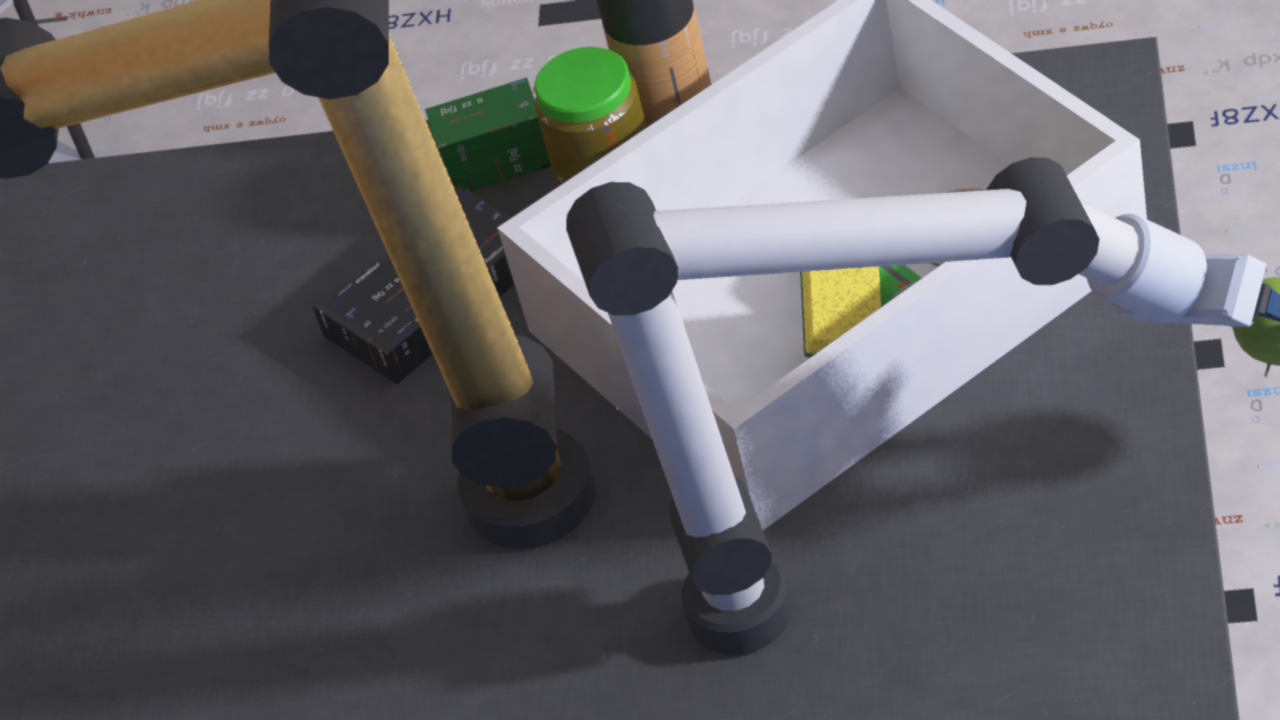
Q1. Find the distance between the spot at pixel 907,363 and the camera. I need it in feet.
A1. It's roughly 8 ft from the lens.

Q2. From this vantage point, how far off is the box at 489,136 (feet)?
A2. Roughly 9 ft.

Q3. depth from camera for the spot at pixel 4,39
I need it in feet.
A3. It's roughly 7 ft from the lens.

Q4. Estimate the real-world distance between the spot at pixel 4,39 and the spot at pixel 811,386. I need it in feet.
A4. 2 ft or so.

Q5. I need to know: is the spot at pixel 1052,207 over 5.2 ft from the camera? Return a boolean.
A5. True

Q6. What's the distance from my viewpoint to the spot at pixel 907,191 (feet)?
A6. The camera is 8 ft from the spot at pixel 907,191.

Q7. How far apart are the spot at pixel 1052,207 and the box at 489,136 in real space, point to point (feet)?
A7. 2 ft or so.

